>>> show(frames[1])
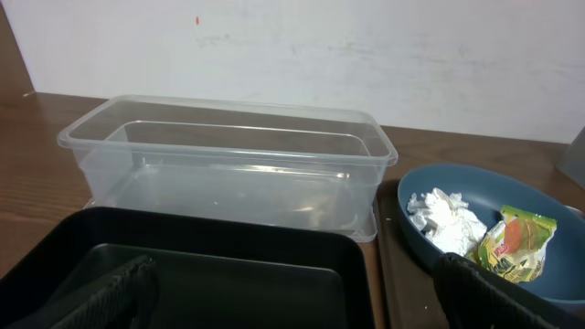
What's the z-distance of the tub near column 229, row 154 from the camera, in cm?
27.3 centimetres
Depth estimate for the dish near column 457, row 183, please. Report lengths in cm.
39.4 centimetres
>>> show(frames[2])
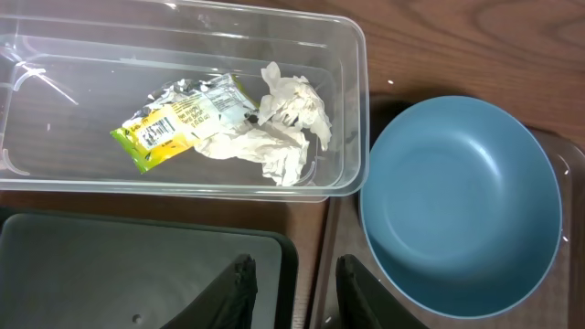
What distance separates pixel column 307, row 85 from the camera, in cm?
27.5 centimetres
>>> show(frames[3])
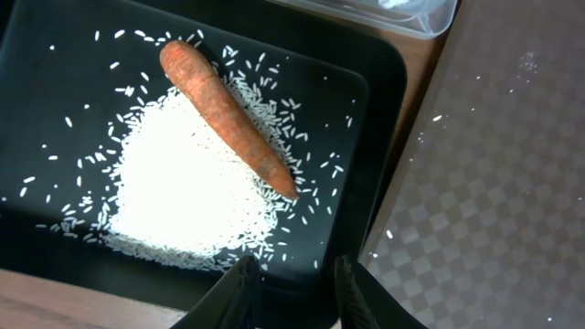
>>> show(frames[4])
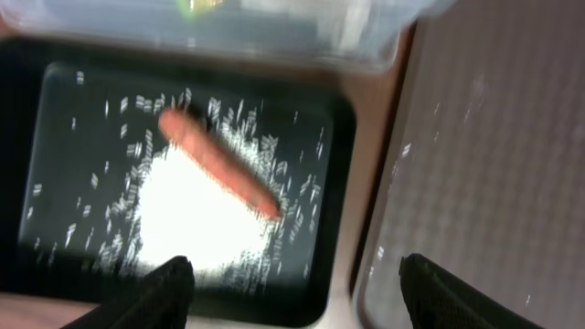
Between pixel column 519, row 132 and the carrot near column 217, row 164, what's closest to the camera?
The carrot near column 217, row 164
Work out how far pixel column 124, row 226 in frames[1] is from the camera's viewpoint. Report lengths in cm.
28.5 centimetres
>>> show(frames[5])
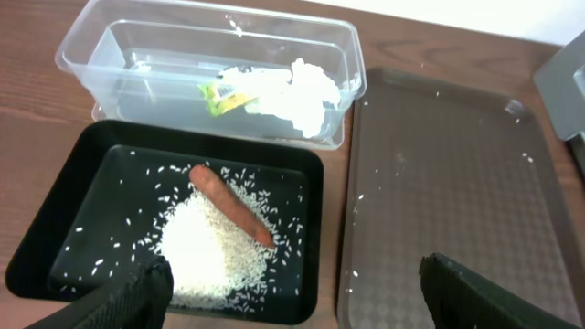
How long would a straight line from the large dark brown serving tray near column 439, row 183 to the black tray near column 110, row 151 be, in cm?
42.1 centimetres
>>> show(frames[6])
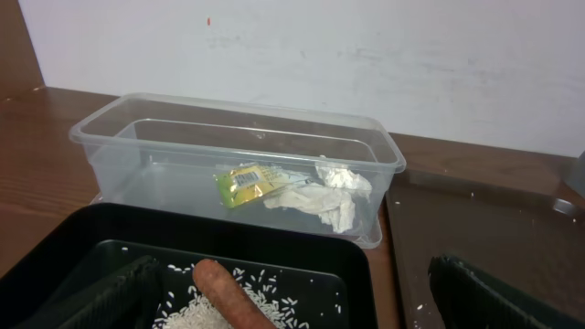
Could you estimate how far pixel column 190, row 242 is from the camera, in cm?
28.9 centimetres
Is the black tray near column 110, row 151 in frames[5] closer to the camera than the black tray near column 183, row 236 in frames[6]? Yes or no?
No
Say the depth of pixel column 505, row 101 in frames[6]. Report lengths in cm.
57.0 centimetres
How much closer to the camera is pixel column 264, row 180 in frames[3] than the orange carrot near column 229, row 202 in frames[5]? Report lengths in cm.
11.8 centimetres
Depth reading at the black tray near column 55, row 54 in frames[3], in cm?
19.7 centimetres
